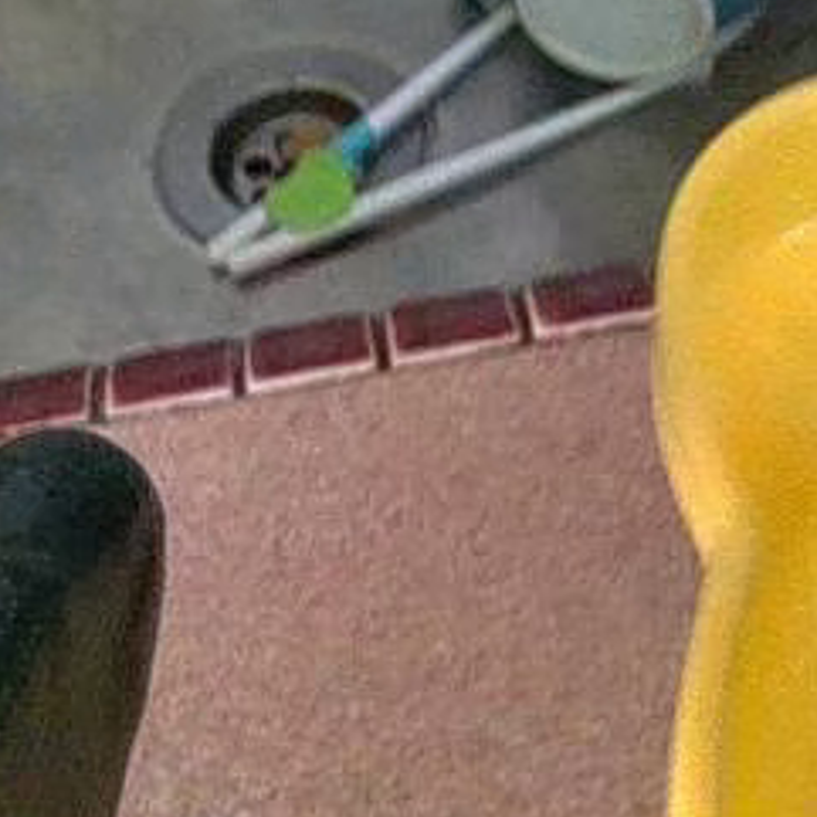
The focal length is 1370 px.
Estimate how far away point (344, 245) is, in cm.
38.8
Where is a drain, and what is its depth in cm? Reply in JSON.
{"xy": [255, 113], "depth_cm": 41.7}
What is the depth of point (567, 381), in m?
0.176
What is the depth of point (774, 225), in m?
0.117
